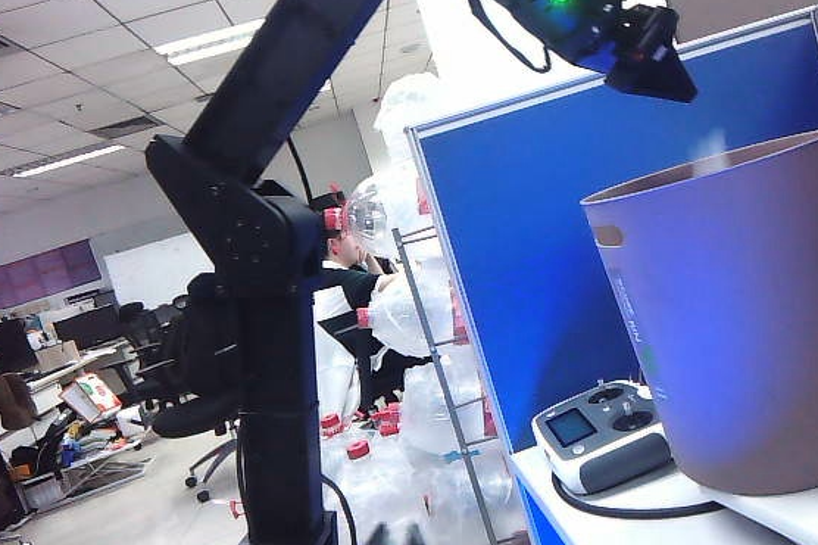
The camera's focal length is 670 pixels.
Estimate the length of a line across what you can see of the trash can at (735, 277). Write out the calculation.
Physical span: about 30.1 cm
Edges: (703, 159), (794, 491)
Span in pixels = sqrt((794 - 703)^2 + (491 - 159)^2) = 344 px
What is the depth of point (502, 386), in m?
0.885
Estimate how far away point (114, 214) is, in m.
5.715
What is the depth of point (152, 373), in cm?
380.8
